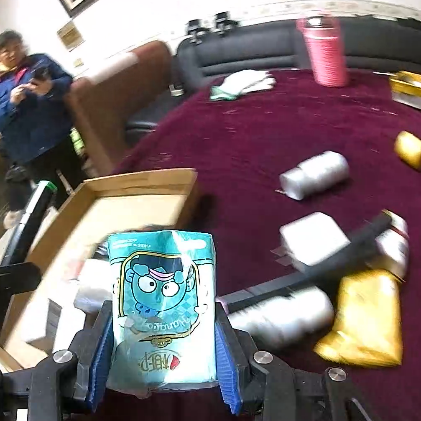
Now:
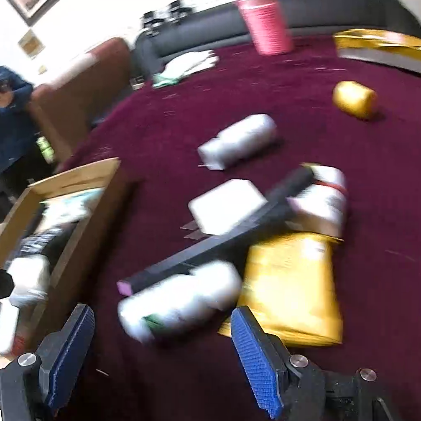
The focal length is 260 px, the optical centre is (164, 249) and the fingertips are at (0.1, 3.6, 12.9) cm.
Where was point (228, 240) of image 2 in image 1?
[325, 271]
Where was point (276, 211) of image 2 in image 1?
[361, 250]
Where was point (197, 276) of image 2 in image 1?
[297, 300]
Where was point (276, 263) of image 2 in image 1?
[360, 294]
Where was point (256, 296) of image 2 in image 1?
[345, 322]
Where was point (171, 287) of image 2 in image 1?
[274, 308]
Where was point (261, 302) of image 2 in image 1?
[348, 327]
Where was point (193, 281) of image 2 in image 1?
[294, 304]
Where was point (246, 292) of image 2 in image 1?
[340, 317]
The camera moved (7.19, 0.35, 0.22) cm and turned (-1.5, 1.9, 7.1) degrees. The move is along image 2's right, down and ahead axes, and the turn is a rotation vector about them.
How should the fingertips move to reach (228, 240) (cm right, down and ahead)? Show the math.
Same point in image 1: (325, 271)
Lens distortion: too large to triangulate
Depth ≈ 16.5 cm
Right of the camera = (x - centre x) × depth / focal length = (228 - 164) × 16.5 / 260 = 4.1 cm
Down from the camera = (y - centre y) × depth / focal length = (240 - 249) × 16.5 / 260 = -0.6 cm
From the fingertips = (right, down, depth) - fingertips = (4.1, -0.6, 16.5) - (0.1, 3.6, 12.9) = (4.0, -4.2, 3.6) cm
Would the fingertips close on that exact spot? no
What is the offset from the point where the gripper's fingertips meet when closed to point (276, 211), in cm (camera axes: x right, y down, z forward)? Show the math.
Same point in image 1: (361, 250)
Lens distortion: too large to triangulate
Depth ≈ 15.7 cm
Right of the camera ≈ 7.3 cm
Down from the camera ≈ -2.5 cm
From the fingertips = (right, down, depth) - fingertips = (7.3, -2.5, 15.7) - (0.1, 3.6, 12.9) = (7.2, -6.1, 2.8) cm
Would the fingertips close on that exact spot? no
